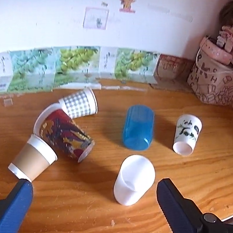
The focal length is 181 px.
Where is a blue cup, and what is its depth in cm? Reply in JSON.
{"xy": [138, 127], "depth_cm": 39.3}
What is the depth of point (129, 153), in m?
0.409
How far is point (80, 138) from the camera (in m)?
0.351
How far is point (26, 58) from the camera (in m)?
0.547
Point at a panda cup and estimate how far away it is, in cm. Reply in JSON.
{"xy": [187, 134], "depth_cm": 38.7}
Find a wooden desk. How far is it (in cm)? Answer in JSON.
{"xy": [81, 218], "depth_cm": 30.5}
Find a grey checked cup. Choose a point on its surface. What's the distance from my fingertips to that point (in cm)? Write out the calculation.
Where the fingertips would meet: pixel (93, 179), depth ~ 13.1 cm
Grey checked cup: pixel (81, 104), depth ~ 43.0 cm
Forward = object depth - fingertip depth = 43.0 - 13.1 = 29.9 cm
Right of the fingertips ~ -2.9 cm
Down from the fingertips ~ -10.2 cm
Straight-line distance = sqrt(forward**2 + right**2 + down**2) = sqrt(29.9**2 + (-2.9)**2 + (-10.2)**2) = 31.7 cm
